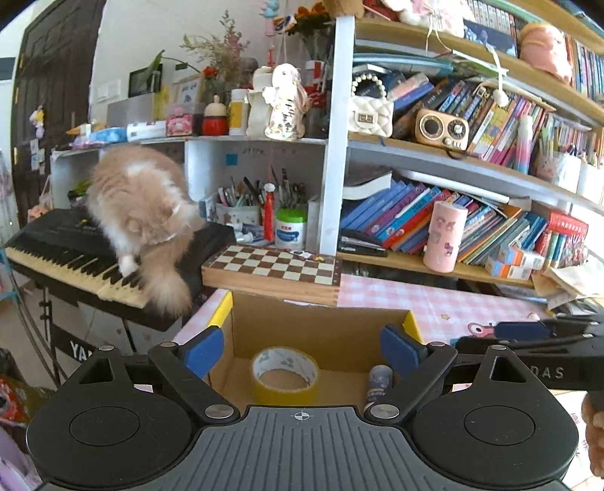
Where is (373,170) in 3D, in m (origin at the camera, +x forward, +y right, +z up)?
(0.805, 0.212, 0.270)

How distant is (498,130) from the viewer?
542mm

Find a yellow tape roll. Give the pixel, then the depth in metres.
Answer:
(284, 375), 0.371 metres

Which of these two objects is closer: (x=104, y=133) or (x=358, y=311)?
(x=358, y=311)

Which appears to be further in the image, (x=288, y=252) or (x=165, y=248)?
(x=288, y=252)

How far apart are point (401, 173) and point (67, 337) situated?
1293 mm

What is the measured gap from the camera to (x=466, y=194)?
2.078 feet

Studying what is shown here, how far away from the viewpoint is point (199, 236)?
2.197ft

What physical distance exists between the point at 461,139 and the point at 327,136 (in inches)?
12.31

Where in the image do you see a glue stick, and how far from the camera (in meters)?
(378, 385), 0.327 meters

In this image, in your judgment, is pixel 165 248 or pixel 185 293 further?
pixel 165 248

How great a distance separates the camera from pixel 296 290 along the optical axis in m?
0.541

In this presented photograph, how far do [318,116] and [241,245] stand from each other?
1.216ft

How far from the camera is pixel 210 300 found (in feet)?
1.728

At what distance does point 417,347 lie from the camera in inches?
3.96

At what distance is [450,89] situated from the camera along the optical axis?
0.529m

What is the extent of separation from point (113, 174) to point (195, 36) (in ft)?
2.201

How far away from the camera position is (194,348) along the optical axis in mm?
103

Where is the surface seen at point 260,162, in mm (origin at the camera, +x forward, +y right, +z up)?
(900, -144, 327)
